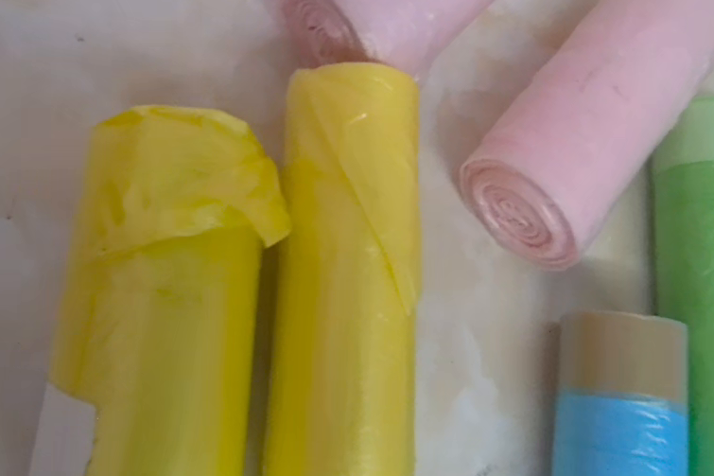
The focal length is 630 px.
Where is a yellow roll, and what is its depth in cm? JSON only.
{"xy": [348, 291], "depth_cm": 17.2}
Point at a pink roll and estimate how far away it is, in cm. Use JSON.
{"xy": [562, 153], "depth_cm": 21.2}
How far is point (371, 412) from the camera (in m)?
0.168
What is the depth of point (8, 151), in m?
0.187
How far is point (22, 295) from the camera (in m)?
0.180
